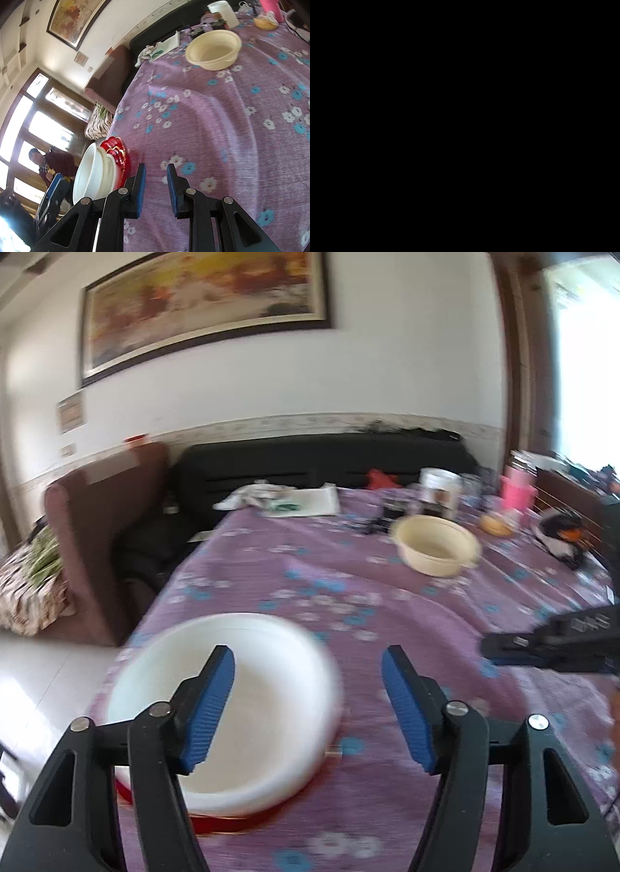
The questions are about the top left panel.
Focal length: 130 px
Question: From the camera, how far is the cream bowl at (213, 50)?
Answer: roughly 10.5 in

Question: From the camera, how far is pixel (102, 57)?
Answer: roughly 75.8 in

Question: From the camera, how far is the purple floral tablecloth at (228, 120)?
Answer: roughly 6.6 in

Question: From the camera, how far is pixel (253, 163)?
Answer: roughly 4.6 in

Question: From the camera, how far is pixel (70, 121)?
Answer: roughly 105.1 in

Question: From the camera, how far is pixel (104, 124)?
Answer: roughly 73.5 in

